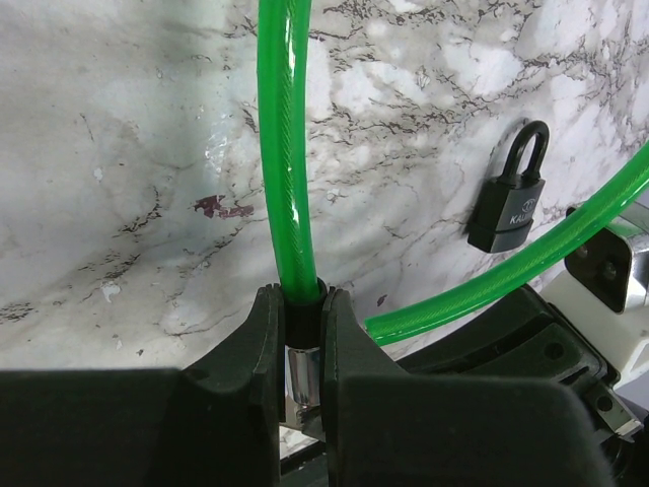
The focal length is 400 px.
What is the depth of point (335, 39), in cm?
14.7
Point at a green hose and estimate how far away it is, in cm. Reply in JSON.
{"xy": [282, 41], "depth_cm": 9.5}
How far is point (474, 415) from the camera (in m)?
0.031
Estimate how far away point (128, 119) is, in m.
0.118
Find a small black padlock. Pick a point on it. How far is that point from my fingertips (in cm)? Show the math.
Where the fingertips would meet: pixel (309, 298), depth ≈ 14.9 cm
Small black padlock: pixel (501, 222), depth ≈ 26.9 cm
Forward = object depth − fingertip depth = 26.9 − 14.9 = 12.0 cm
Right of the fingertips ≈ 12.5 cm
Down from the fingertips ≈ -3.6 cm
Total distance = √(forward² + right² + down²) = √(12.0² + 12.5² + (-3.6)²) = 17.7 cm
